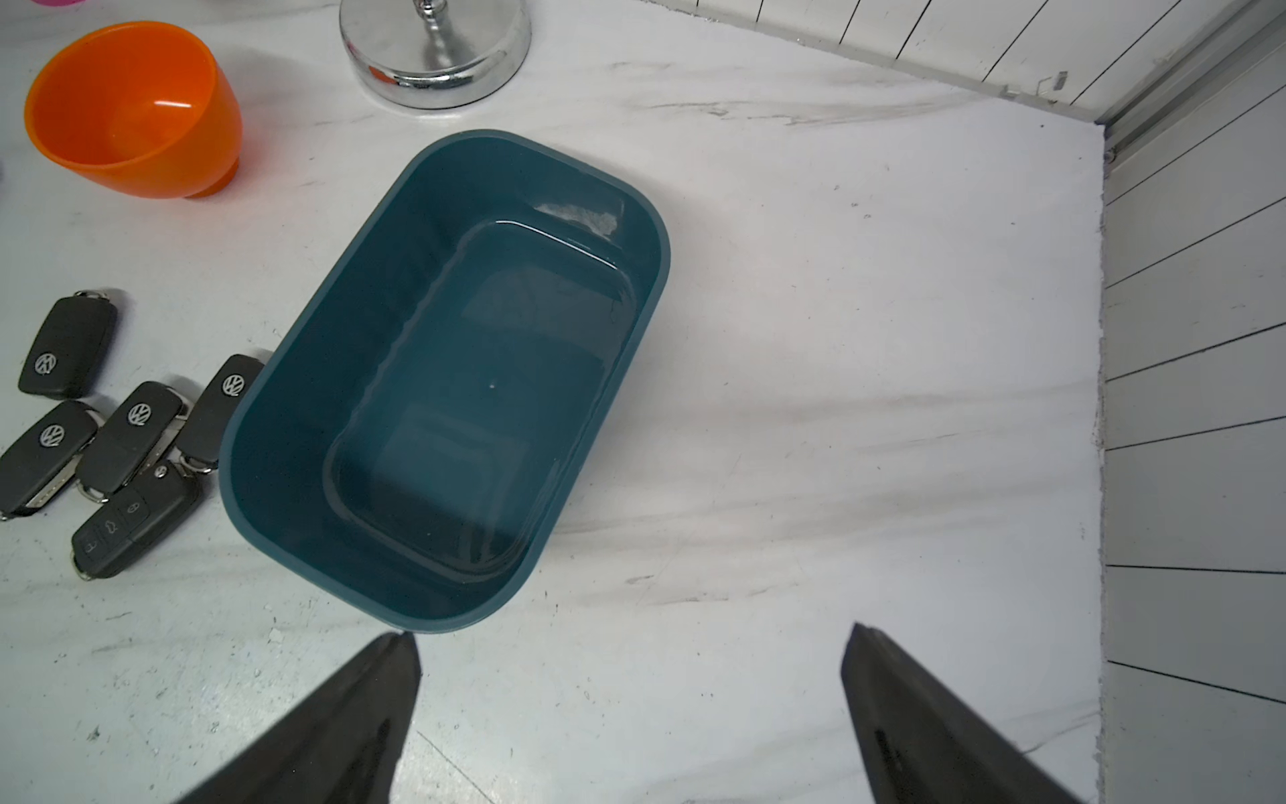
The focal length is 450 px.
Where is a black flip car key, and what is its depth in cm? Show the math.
Pixel: (149, 506)
Edges: (112, 495), (154, 544)
Size in the image = sqrt((154 - 112)^2 + (544 - 495)^2) = 65 px
Actual size ≈ 3.7 cm
Distance = focal length * actual size / size in the image = 450 * 3.7 / 65 = 25.6 cm
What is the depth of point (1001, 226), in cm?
34.7
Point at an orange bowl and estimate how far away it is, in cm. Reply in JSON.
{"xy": [131, 104], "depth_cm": 31.4}
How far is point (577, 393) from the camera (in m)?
0.296
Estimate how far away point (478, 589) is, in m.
0.254
